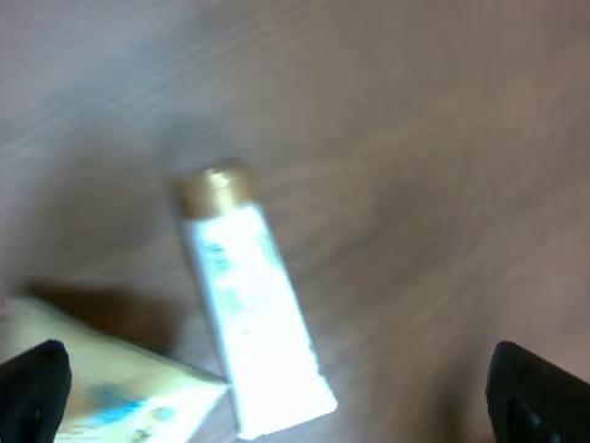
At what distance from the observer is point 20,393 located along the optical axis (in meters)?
0.074

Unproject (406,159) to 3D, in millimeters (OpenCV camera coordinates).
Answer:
(91, -51, 337)

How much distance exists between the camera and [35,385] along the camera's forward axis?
0.079 meters

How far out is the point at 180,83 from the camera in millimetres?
257

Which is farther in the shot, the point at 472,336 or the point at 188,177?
the point at 472,336

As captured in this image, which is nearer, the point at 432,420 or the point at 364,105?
the point at 364,105

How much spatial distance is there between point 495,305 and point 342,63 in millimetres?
280

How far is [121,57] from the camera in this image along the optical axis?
0.241 m

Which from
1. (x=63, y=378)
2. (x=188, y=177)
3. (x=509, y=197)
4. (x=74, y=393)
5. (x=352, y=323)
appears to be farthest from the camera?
(x=509, y=197)

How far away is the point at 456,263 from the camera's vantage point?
1.237 ft

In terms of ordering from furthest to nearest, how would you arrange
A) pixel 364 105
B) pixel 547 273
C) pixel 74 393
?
pixel 547 273 > pixel 364 105 > pixel 74 393

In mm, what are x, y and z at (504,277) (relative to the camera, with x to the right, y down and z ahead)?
(206, 55, 405)

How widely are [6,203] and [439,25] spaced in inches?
13.44

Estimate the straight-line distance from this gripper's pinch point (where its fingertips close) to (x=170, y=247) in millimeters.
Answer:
193

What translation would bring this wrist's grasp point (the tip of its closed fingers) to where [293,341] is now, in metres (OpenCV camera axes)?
(0.005, 0.049, 0.182)

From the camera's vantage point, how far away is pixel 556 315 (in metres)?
0.445

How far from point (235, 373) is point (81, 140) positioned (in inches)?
7.15

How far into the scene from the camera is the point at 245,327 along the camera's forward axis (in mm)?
260

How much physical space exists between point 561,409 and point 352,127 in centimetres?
26.5

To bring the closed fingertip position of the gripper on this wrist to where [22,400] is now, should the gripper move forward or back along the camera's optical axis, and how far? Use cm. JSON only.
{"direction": "back", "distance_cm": 2.0}

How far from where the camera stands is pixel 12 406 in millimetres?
72

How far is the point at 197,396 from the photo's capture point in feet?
0.799

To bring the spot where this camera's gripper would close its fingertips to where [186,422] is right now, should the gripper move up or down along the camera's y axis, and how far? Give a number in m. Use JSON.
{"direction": "down", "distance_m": 0.094}

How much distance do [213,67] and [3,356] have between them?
23.0 centimetres

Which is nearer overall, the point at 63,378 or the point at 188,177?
the point at 63,378

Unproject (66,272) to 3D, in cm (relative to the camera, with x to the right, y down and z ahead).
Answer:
(-14.6, 3.3, 24.7)

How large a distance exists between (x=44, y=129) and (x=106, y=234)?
73 mm
